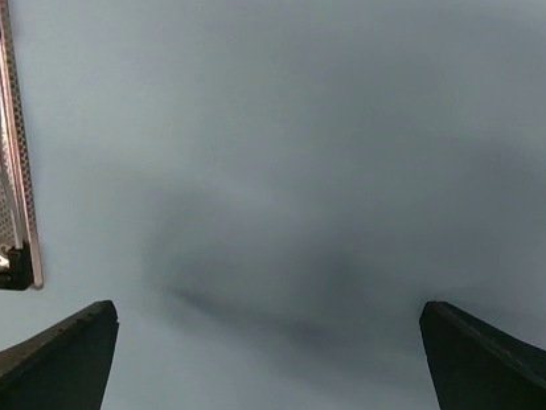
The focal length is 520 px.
The point at (499, 377) and the point at (538, 274) differ in depth, and the closer of them is the point at (499, 377).
From the lens, the blue board at (308, 114) is about 14 cm away.
Relative to the camera, the point at (40, 12) sits at a depth of 15 cm.
